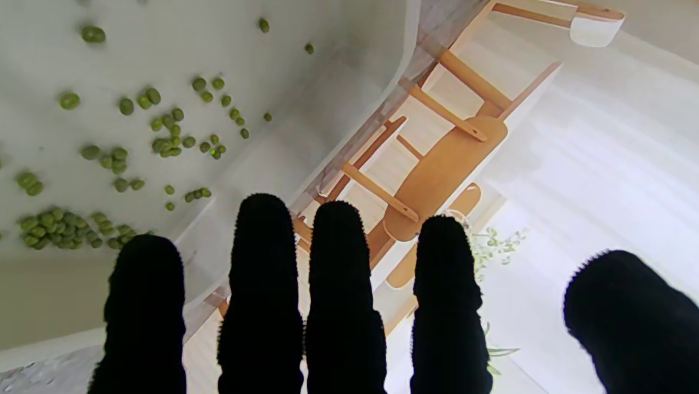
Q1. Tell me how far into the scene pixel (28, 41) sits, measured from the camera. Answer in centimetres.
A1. 12.4 cm.

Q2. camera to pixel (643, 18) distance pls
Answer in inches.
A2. 18.2 in.

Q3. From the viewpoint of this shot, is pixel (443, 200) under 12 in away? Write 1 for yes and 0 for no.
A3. 0

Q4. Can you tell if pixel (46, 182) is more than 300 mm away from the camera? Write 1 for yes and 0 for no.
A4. 0

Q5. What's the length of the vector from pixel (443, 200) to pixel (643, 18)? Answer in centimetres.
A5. 29.2 cm.

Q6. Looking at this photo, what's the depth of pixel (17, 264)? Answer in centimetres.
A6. 17.4 cm.

